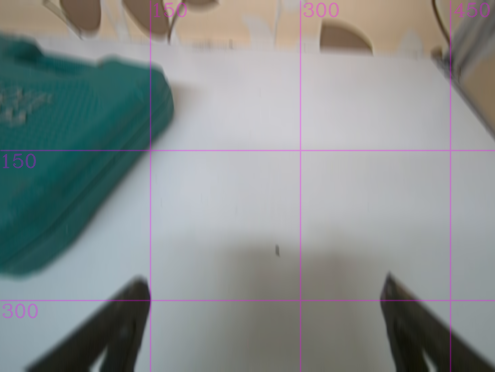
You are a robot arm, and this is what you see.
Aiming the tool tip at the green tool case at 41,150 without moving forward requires 6.3in left and 1.0in up.
